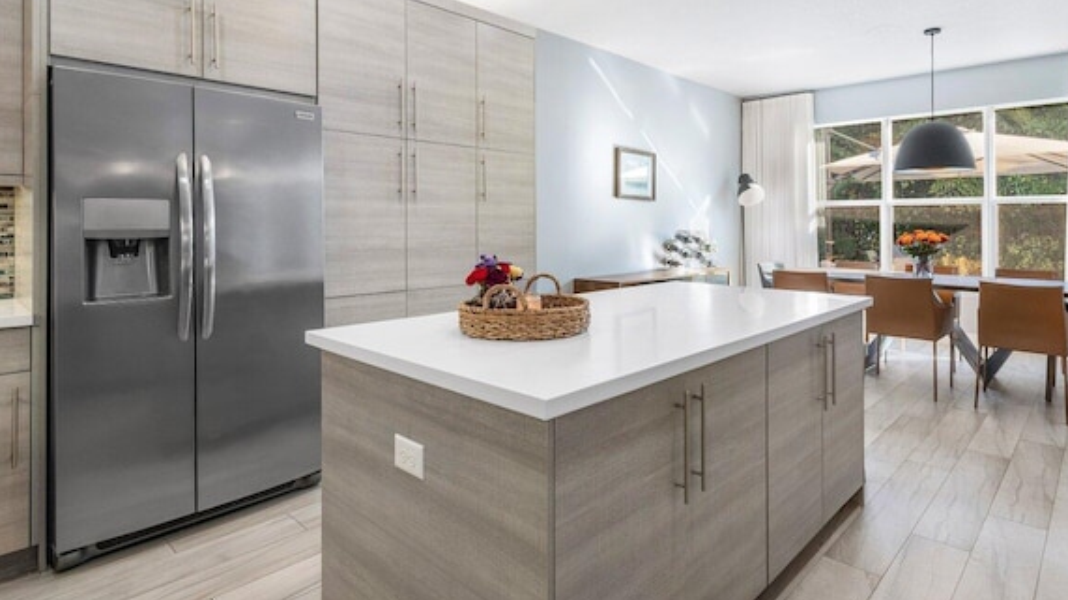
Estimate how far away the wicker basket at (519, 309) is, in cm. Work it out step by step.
Edge pixels: (458, 314), (590, 304)
True size ≈ 34.9 cm
Size in pixels = sqrt((590 - 458)^2 + (314 - 304)^2) = 132 px
Focal length ≈ 610 px
Depth = focal length * true size / size in pixels = 610 * 34.9 / 132 = 161.3 cm
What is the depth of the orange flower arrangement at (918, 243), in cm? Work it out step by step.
Edge pixels: (894, 240), (948, 240)
True size ≈ 38.0 cm
Size in pixels = 948 - 894 = 54 px
Depth = focal length * true size / size in pixels = 610 * 38.0 / 54 = 429.3 cm
